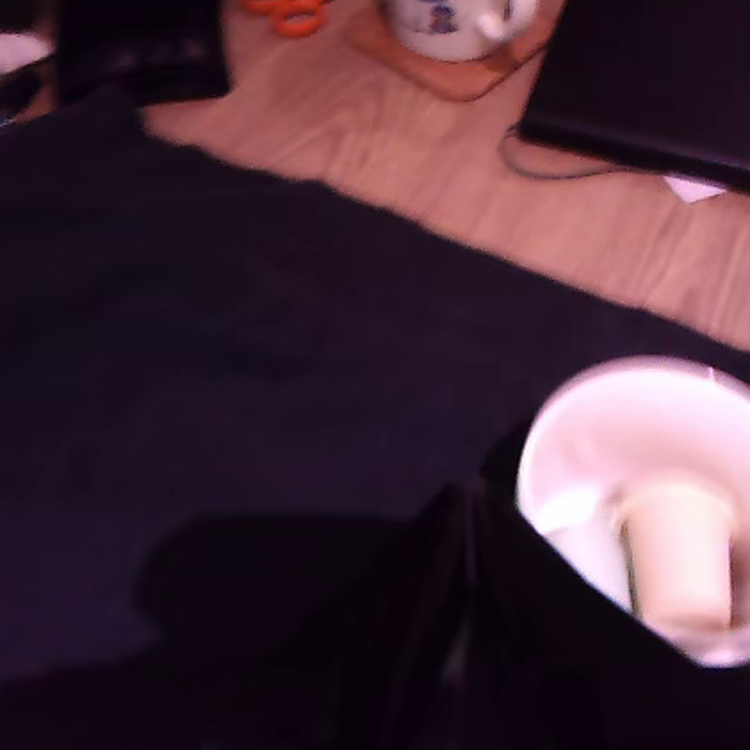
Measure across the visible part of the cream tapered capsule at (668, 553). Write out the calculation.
Actual size ≈ 3.0 cm
Opposite edges: (626, 553), (729, 553)
Apparent size = 729 - 626 = 103 px
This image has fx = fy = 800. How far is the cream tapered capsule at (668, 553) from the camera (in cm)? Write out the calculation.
Distance from the camera = focal length * actual size / apparent size = 800 * 3.0 / 103 = 23.3 cm
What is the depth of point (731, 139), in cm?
38.4
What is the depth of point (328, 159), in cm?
39.1
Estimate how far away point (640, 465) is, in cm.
25.1
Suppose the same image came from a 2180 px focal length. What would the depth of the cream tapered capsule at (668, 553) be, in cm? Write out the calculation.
Distance from the camera = focal length * actual size / apparent size = 2180 * 3.0 / 103 = 63.5 cm
